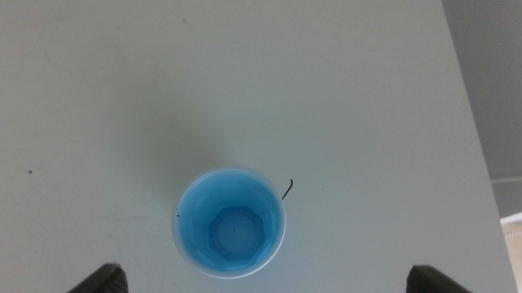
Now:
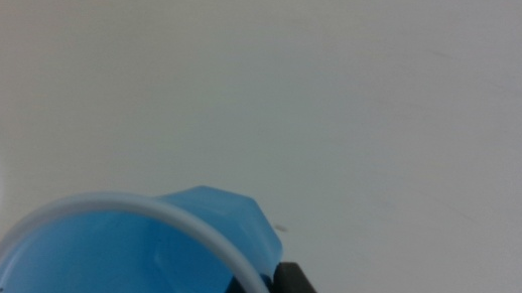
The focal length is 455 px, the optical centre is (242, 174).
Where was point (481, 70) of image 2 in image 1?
[129, 48]
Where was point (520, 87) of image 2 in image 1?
[153, 50]
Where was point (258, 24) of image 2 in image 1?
out of view
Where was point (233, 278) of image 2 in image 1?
on the gripper
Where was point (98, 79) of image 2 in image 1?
out of view
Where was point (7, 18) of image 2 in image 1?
out of view
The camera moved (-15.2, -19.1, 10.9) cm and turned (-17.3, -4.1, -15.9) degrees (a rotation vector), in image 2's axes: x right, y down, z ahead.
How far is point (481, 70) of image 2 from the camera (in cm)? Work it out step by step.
Same point in image 1: (129, 48)
Lens distortion: small
Without the rotation = (129, 48) rotated by (17.3, 4.1, 15.9) degrees = (213, -141)
Parallax in x = 213 - 481 = -268 px
Pixels from centre = 213 - 242 = -29 px
Depth = (focal length * move right - pixels from centre * move ahead) / parallax = (455 * (-15.2) - (-29) * 10.9) / (-268) = (-6916 - (-316.1)) / (-268) = -6599.9 / (-268) = 24.6 cm
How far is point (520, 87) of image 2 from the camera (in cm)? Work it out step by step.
Same point in image 1: (153, 50)
Lens distortion: small
Without the rotation = (153, 50) rotated by (17.3, 4.1, 15.9) degrees = (239, -132)
Parallax in x = 239 - 520 = -281 px
Pixels from centre = 239 - 242 = -3 px
Depth = (focal length * move right - pixels from centre * move ahead) / parallax = (455 * (-15.2) - (-3) * 10.9) / (-281) = (-6916 - (-32.7)) / (-281) = -6883.3 / (-281) = 24.5 cm
